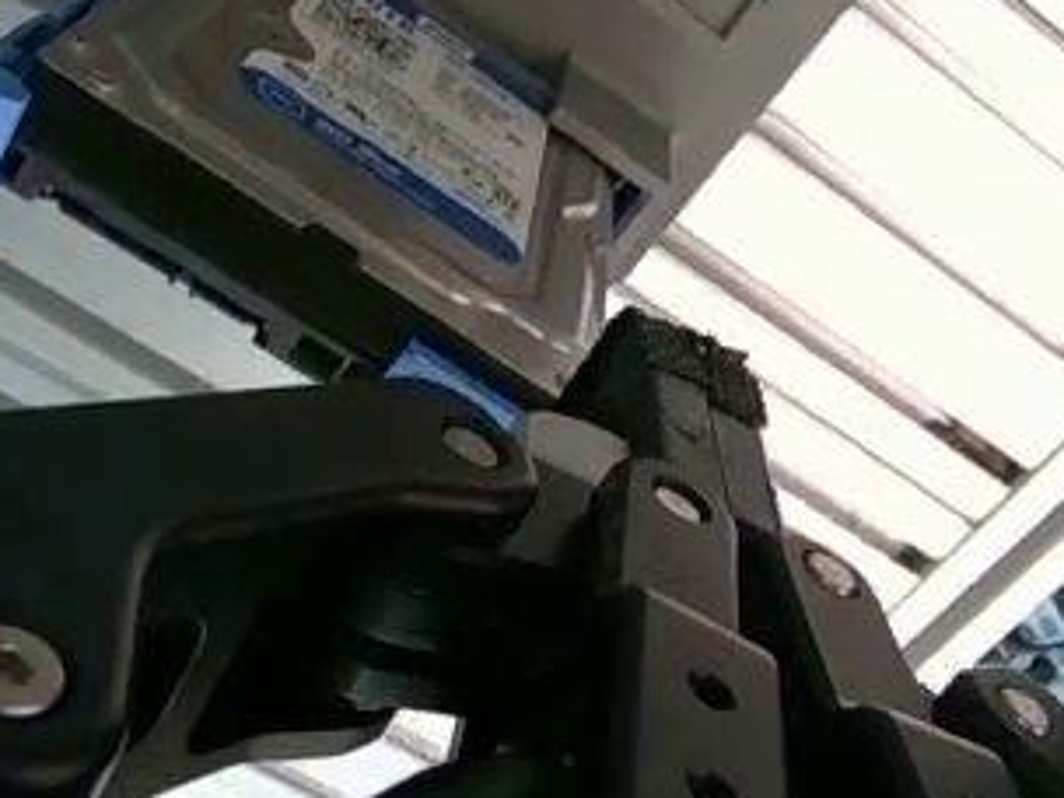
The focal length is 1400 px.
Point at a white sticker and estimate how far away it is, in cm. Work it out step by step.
Pixel: (390, 92)
Opposite edges: (296, 27), (538, 188)
Apparent size = √((538 - 296)² + (188 - 27)²) = 291 px
Real size ≈ 5.7 cm
Depth = focal length × real size / apparent size = 1400 × 5.7 / 291 = 27.4 cm
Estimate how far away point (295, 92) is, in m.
0.244
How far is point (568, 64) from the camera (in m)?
0.340
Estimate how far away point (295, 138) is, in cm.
23.1
